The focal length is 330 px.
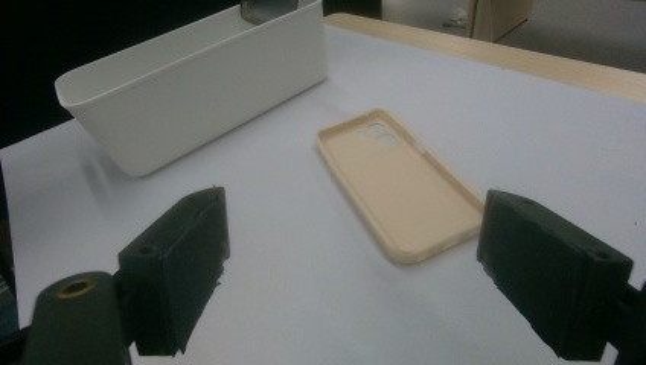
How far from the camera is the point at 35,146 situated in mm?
423

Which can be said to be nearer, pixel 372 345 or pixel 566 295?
pixel 566 295

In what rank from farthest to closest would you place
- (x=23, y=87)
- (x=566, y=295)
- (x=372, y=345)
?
1. (x=23, y=87)
2. (x=372, y=345)
3. (x=566, y=295)

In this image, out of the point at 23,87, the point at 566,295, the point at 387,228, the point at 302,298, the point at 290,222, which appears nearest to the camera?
the point at 566,295

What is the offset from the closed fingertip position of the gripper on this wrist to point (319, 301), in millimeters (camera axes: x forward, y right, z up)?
(101, -11, -68)

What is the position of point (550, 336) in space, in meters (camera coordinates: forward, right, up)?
(0.071, 0.050, -0.033)

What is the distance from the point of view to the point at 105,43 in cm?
61.4

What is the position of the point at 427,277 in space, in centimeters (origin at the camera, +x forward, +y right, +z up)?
(21.3, 6.8, -6.1)

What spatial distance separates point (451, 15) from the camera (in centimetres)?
221.4

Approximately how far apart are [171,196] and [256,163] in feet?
0.281

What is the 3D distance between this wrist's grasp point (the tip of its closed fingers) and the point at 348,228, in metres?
0.141

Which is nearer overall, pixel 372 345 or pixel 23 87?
pixel 372 345

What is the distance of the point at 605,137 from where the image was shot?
27.1cm

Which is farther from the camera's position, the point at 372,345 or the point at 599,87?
the point at 599,87

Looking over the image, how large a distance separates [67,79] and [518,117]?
0.439 m

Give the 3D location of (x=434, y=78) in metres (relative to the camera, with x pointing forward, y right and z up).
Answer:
(0.381, 0.131, 0.122)

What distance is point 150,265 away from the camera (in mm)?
64

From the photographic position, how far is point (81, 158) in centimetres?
38.3

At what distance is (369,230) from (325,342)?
0.086 meters

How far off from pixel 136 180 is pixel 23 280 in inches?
4.73

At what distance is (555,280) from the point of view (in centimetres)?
6.9

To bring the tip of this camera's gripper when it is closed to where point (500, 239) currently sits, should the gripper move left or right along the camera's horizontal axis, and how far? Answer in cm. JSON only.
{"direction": "right", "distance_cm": 3.8}

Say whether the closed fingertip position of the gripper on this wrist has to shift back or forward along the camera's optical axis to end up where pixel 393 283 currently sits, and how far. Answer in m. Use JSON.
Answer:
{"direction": "forward", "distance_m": 0.101}

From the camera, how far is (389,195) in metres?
0.265

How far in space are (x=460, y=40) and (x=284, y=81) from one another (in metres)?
0.287

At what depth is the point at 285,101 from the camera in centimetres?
39.7

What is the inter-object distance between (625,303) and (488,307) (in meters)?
0.146
